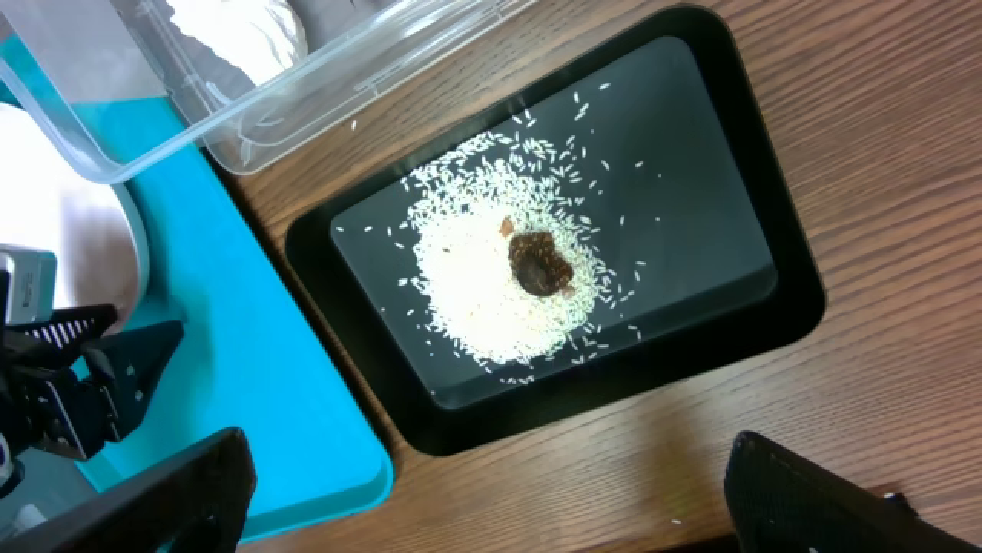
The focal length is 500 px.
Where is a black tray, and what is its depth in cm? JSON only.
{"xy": [728, 301], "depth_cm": 30.8}
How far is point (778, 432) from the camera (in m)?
0.334
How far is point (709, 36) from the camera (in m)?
0.249
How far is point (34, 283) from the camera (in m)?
0.288
